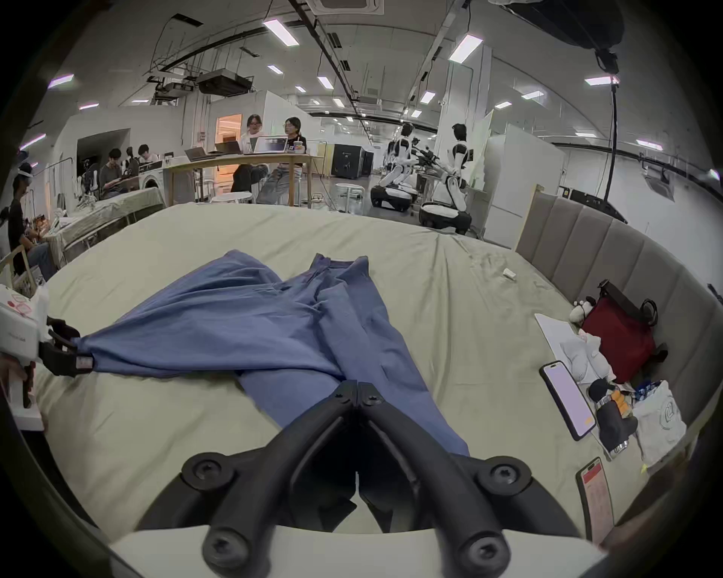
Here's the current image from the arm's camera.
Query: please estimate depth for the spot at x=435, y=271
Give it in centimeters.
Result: about 53.9 centimeters
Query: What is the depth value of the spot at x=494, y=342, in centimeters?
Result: about 33.3 centimeters
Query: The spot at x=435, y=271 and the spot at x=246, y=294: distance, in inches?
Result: about 17.5 inches
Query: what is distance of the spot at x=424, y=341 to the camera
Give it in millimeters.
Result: about 320 millimeters
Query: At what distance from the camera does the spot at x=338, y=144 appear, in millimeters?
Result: about 6439 millimeters
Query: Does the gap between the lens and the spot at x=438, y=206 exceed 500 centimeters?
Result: nope
